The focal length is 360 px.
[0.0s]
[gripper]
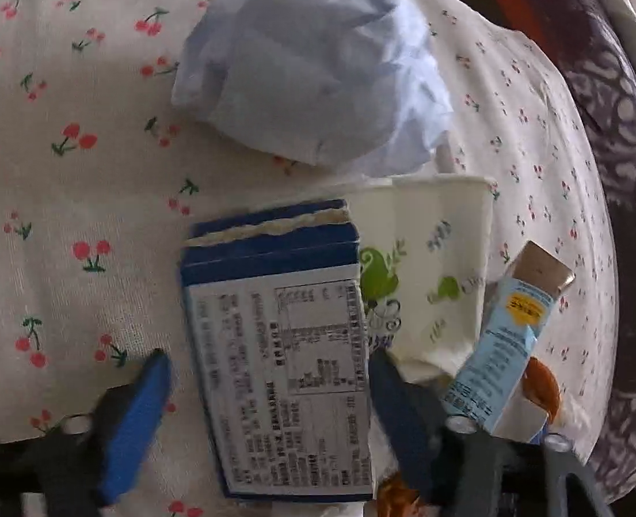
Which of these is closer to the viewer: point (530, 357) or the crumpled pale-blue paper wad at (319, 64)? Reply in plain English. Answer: Going with the crumpled pale-blue paper wad at (319, 64).
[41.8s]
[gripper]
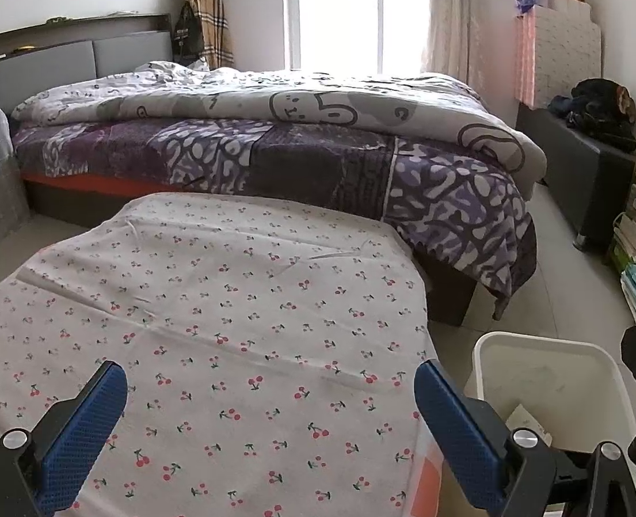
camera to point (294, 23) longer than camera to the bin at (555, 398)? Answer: Yes.
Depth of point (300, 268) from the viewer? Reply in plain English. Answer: Its depth is about 460 millimetres.
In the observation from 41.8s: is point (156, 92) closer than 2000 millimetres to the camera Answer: Yes.
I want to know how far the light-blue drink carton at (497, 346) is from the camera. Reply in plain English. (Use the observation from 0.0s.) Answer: Close to 135 millimetres.
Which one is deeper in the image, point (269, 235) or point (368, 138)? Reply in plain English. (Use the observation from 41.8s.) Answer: That's point (368, 138).
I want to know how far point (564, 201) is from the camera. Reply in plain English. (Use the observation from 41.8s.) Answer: The depth is 1235 millimetres.
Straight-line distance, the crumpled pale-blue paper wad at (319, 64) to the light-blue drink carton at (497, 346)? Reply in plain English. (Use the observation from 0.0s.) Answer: The distance is about 126 millimetres.
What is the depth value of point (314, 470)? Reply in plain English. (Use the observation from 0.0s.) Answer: 107 millimetres.
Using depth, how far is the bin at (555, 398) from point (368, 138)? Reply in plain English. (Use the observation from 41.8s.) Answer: Just about 574 millimetres.
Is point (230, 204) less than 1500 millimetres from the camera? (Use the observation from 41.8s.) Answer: Yes.
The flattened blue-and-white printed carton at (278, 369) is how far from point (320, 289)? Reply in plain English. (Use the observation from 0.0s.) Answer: I get 29 millimetres.
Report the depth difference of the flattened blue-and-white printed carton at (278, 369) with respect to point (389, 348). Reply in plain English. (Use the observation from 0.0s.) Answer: Roughly -28 millimetres.
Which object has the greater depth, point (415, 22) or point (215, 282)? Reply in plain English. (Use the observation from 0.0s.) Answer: That would be point (215, 282).
